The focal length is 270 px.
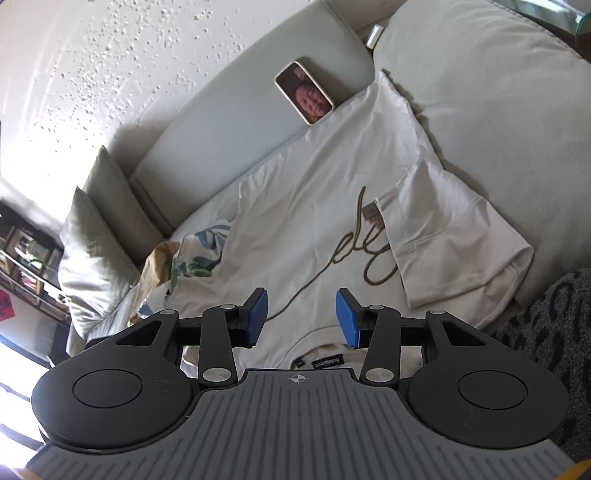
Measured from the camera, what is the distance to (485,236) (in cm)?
20.0

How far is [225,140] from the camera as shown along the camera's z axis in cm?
73.0

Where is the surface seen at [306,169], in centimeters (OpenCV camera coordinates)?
(0.9, -12.6, 50.5)

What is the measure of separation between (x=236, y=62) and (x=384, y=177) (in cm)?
53.0

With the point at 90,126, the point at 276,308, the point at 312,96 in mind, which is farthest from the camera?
the point at 90,126

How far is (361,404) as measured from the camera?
48 mm

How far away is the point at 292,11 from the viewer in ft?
1.828

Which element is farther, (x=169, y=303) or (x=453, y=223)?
(x=169, y=303)

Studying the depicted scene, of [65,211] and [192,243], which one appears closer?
[192,243]

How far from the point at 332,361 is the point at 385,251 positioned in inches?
4.90

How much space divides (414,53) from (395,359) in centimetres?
49.5

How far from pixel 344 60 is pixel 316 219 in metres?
0.408

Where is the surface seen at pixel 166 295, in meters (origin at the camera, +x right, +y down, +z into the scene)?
(-0.258, 0.112, 0.473)

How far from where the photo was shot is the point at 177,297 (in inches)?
18.13

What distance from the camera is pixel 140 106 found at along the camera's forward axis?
771 millimetres

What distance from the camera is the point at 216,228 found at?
549mm

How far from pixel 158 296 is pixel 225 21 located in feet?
2.386

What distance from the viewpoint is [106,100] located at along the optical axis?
0.733 meters

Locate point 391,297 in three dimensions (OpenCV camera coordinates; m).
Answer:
(0.084, 0.057, 0.245)

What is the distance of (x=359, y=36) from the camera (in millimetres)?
524

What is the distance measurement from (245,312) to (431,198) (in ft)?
0.790

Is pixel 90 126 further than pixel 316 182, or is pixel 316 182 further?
pixel 90 126

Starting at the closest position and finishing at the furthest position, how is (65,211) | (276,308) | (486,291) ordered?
(486,291) → (276,308) → (65,211)
